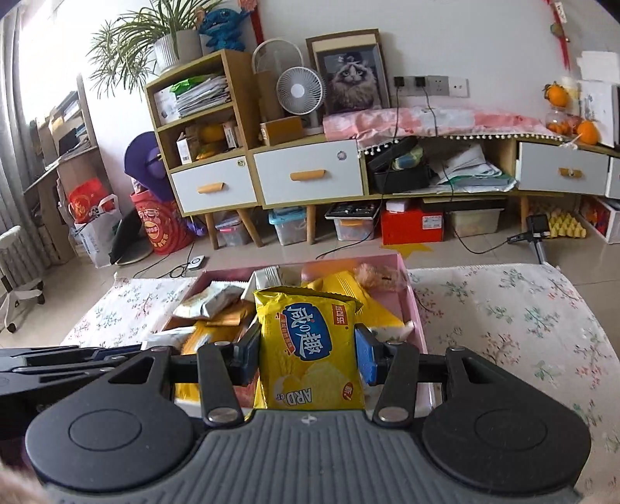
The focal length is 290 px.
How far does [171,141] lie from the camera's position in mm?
1050

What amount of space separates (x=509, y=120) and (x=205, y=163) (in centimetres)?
114.2

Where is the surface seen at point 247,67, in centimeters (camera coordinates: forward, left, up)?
(91.5, 23.1, 75.9)

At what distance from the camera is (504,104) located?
86.1 cm

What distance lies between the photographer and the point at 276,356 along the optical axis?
0.378 feet

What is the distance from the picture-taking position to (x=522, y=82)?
0.77 metres

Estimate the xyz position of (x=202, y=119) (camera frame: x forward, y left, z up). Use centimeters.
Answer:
(111.0, 46.8, 64.0)

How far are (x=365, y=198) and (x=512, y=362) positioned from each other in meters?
0.83

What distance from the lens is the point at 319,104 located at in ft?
3.06

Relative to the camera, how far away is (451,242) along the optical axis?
97.3 centimetres

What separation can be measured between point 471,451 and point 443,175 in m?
1.00

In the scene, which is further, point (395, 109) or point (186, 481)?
point (395, 109)

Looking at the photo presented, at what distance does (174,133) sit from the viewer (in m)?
1.05

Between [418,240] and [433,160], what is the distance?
0.986 feet

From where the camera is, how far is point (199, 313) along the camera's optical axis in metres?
0.27

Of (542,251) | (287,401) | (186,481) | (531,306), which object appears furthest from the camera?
(542,251)

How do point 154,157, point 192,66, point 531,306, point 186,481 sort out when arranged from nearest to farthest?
point 186,481 → point 531,306 → point 192,66 → point 154,157

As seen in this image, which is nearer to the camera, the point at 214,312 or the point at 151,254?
the point at 214,312

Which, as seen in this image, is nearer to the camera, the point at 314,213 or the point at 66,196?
the point at 314,213

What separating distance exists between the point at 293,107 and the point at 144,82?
2.608 feet

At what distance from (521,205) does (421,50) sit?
2.381 ft

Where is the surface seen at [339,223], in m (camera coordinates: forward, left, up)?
(1.088, -0.121, 0.154)

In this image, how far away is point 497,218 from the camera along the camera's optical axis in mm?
926
